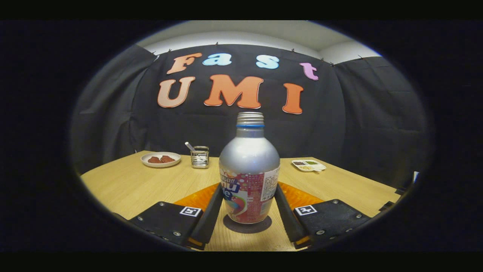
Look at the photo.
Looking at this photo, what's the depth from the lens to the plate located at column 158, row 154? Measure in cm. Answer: 53.4 centimeters
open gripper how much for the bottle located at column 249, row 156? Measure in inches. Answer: 2.3 inches
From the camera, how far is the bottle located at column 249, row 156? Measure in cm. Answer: 10.5 centimeters
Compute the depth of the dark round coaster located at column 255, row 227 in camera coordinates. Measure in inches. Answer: 6.2 inches
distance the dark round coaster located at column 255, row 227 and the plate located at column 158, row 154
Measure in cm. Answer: 60.7 centimeters
